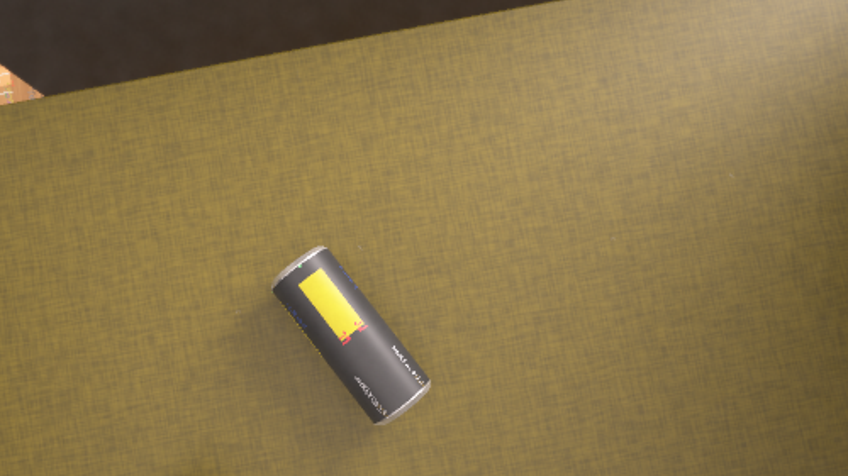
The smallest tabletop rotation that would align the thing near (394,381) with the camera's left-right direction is 52°.
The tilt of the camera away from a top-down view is 9°.
